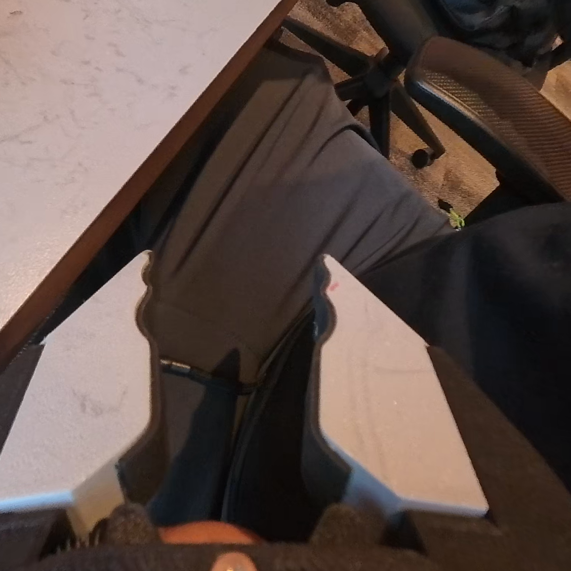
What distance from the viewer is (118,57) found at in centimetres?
13.0

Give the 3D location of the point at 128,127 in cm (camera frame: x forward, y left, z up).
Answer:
(12.3, 5.0, 4.9)

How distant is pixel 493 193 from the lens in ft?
1.25

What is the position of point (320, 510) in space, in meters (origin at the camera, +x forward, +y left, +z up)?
(0.166, -0.013, -0.092)

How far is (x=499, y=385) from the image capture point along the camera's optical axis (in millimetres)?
170

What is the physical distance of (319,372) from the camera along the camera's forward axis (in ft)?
0.28

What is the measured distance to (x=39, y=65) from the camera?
0.11m

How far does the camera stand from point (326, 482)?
0.242 feet

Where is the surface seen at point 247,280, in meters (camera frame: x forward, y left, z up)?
(0.224, 0.023, 0.002)

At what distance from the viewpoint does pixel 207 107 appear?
15.4 cm

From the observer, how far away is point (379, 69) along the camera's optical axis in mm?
1044

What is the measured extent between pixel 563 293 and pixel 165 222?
180 mm

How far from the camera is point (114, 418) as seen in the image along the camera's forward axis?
70 mm
